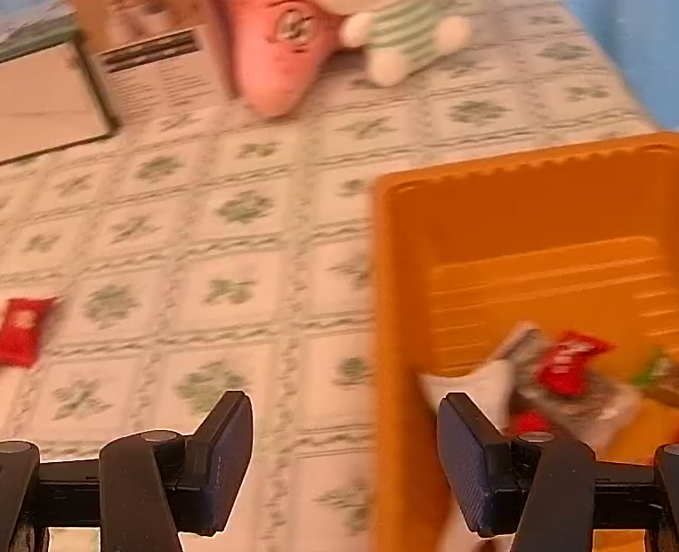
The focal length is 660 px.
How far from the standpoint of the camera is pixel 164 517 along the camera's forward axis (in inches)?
2.92

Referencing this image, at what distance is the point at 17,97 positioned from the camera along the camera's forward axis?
2.158ft

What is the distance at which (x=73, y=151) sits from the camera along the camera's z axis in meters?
0.69

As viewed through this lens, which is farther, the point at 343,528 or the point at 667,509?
the point at 343,528

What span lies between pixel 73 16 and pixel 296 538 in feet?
1.99

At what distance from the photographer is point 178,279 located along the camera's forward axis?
0.50m

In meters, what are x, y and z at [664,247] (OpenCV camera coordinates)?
(0.215, -0.017, 0.406)

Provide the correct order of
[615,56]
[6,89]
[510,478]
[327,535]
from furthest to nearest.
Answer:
[615,56], [6,89], [327,535], [510,478]

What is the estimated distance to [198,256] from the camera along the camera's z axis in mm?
515

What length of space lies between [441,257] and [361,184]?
0.12m

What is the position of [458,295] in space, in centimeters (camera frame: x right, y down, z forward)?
(7.7, 1.3, 42.9)

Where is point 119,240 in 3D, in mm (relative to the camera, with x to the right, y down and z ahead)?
(-189, -29, 552)

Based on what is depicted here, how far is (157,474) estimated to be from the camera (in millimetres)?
86

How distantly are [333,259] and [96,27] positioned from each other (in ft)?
1.24

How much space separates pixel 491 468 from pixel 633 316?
1.070 ft

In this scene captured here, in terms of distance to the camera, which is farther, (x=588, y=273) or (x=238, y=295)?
(x=238, y=295)

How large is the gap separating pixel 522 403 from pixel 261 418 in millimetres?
155

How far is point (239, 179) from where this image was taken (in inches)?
22.63

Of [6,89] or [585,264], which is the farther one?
[6,89]

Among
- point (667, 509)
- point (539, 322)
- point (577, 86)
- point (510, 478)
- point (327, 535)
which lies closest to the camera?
point (667, 509)

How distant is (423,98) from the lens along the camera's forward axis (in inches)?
23.74

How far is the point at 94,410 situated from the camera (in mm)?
427

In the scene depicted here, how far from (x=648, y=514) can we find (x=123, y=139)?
0.69 meters
